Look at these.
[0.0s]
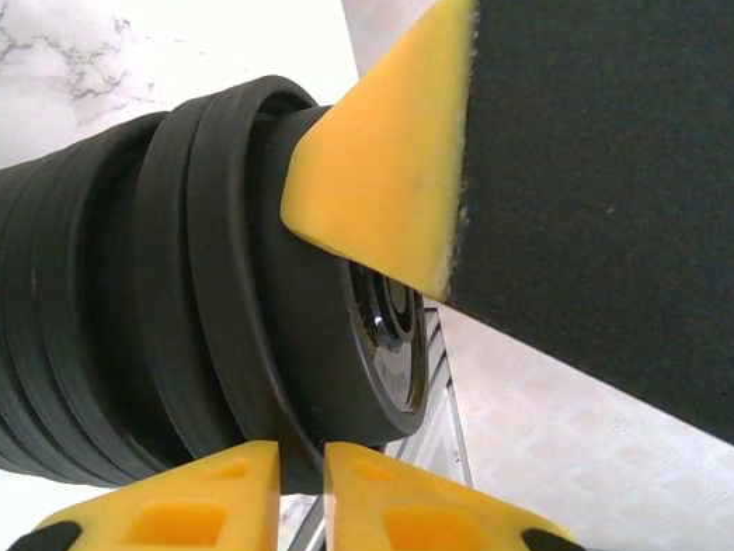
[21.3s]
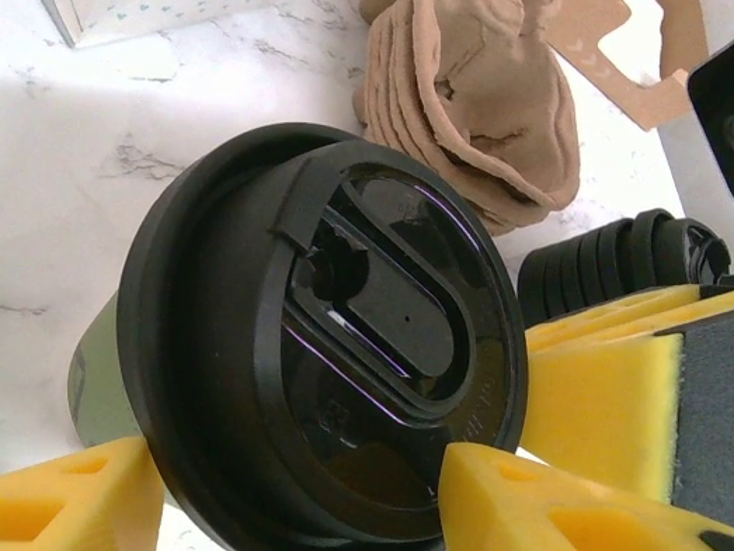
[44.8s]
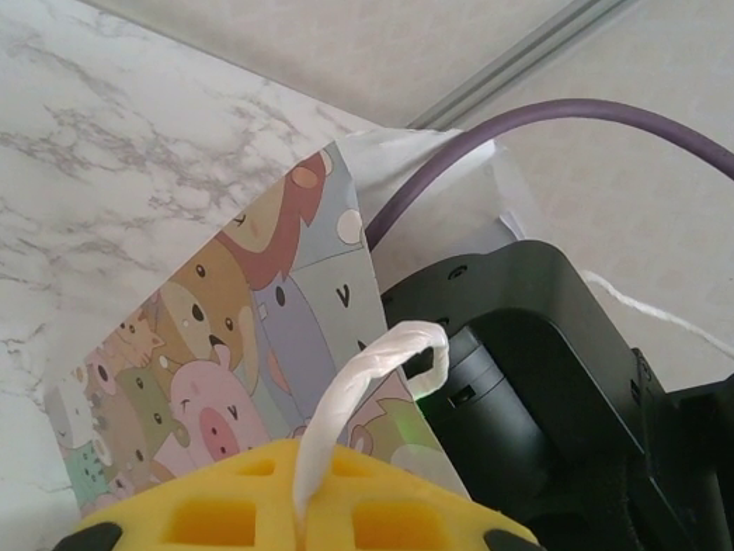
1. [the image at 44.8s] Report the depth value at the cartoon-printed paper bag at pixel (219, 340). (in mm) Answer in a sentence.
The cartoon-printed paper bag at pixel (219, 340) has a depth from the camera of 183 millimeters.
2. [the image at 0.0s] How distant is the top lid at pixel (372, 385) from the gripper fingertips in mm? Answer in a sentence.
The top lid at pixel (372, 385) lies roughly 19 millimeters from the fingertips.
